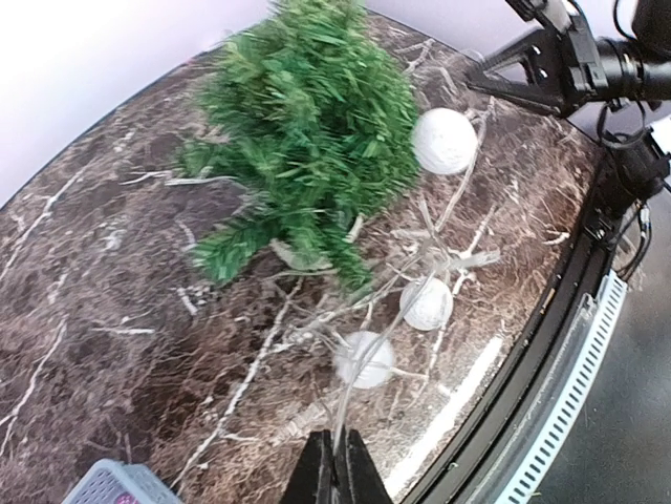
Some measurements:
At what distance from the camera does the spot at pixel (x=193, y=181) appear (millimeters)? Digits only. 458
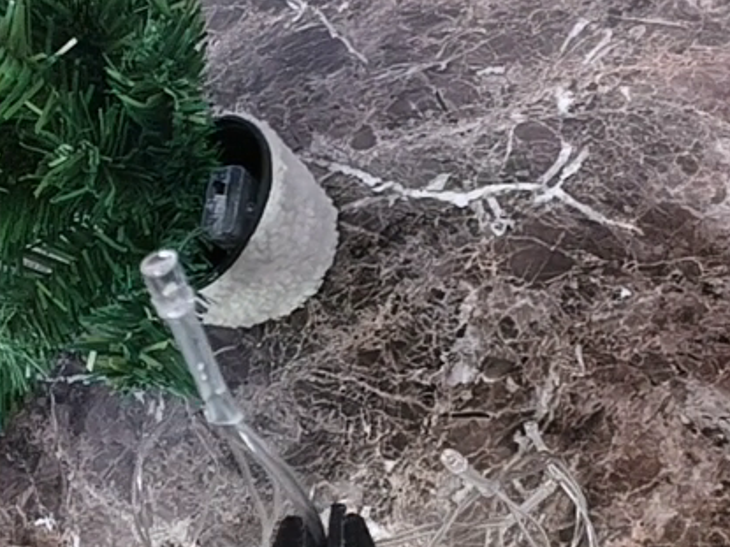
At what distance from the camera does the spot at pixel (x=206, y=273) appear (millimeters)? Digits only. 259
